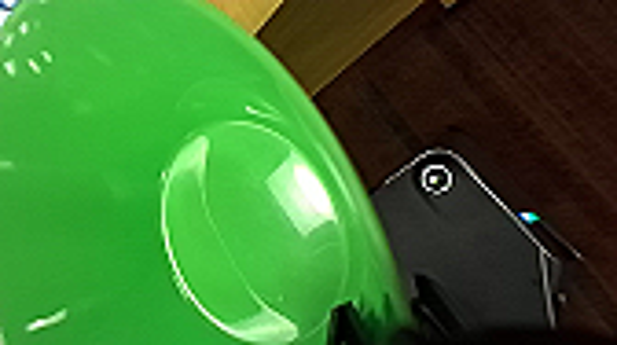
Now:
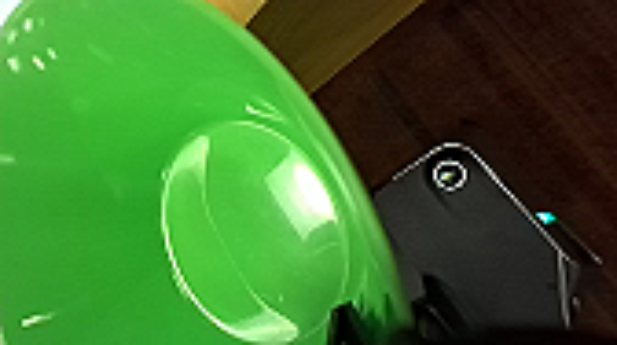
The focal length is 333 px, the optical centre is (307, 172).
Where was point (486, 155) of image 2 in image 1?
[471, 160]
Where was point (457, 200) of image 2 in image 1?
[444, 202]
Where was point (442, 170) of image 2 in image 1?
[430, 174]
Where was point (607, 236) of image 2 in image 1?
[590, 234]
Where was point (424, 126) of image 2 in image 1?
[413, 133]
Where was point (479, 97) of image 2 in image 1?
[464, 104]
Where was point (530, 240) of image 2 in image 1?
[514, 238]
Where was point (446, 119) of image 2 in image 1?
[433, 126]
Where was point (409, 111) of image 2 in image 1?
[398, 119]
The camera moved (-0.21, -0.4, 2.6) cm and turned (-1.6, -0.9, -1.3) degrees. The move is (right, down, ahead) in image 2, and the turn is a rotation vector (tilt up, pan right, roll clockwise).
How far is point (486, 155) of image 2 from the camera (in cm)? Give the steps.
Same point in image 1: (471, 160)
Lens distortion: small
Without the rotation = (471, 160) rotated by (1.6, 0.9, 1.3) degrees = (478, 154)
Parallax in x = 478 - 486 = -8 px, too small to triangulate
Depth by eye: about 59.5 cm
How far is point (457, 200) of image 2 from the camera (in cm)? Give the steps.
Same point in image 1: (444, 202)
Lens distortion: small
Without the rotation = (444, 202) rotated by (1.6, 0.9, 1.3) degrees = (449, 196)
Parallax in x = 449 - 457 = -8 px, too small to triangulate
Depth by eye: about 58.4 cm
